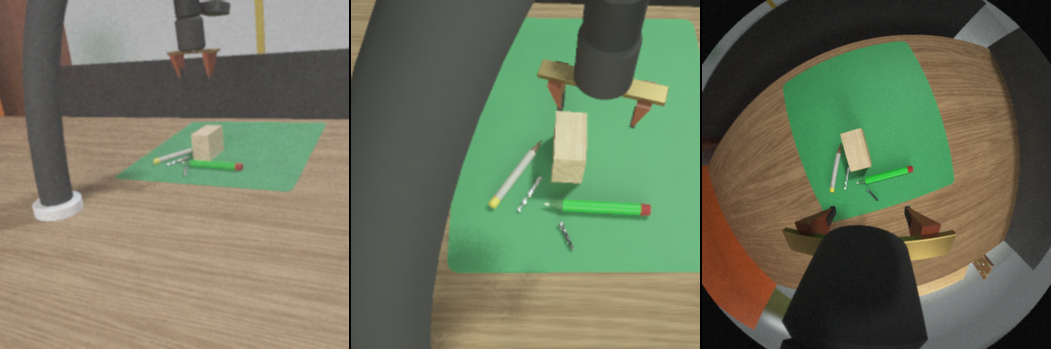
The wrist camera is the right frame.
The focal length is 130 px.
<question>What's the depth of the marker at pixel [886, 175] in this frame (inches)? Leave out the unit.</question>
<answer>11.6</answer>
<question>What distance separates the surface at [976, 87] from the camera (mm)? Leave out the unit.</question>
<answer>247</answer>
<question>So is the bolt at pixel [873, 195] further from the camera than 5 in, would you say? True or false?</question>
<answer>True.</answer>
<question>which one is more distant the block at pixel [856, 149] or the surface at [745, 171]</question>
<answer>surface at [745, 171]</answer>
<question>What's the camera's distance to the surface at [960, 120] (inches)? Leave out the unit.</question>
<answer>10.9</answer>
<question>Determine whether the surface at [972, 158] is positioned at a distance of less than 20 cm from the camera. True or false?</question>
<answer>False.</answer>
